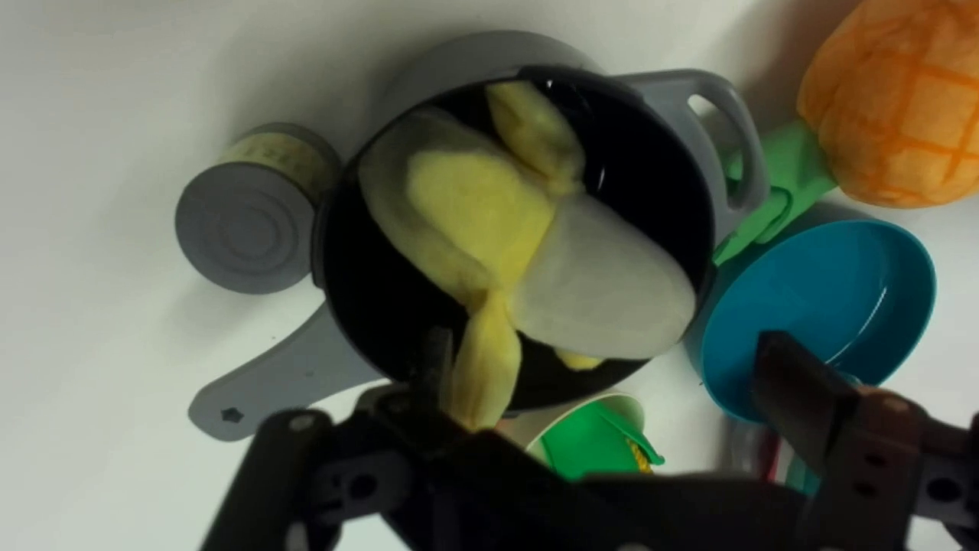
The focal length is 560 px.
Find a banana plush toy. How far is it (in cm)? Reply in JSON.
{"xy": [552, 270], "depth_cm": 16.4}
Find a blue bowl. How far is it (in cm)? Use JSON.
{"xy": [834, 285], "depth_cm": 28.2}
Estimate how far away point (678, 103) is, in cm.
14.6
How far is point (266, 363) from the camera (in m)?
0.187
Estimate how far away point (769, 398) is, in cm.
15.0
